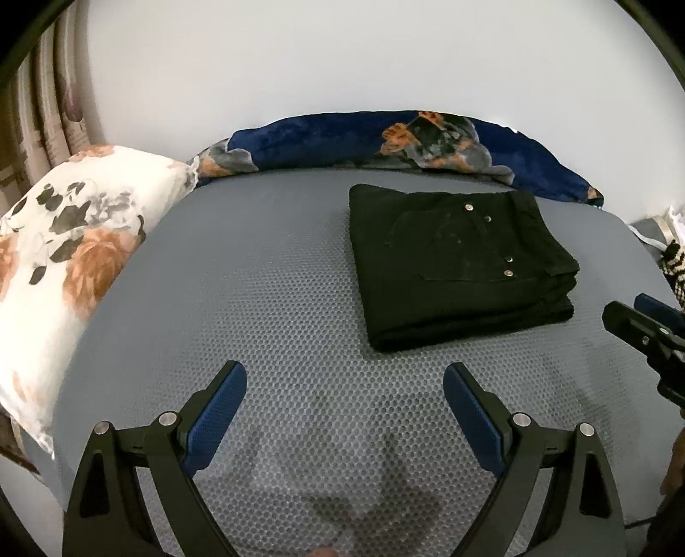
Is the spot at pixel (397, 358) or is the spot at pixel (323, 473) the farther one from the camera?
The spot at pixel (397, 358).

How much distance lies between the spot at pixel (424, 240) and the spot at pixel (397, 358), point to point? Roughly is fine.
5 inches.

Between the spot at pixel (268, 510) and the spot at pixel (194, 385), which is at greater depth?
The spot at pixel (194, 385).

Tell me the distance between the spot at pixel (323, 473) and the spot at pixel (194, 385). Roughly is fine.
6 inches.

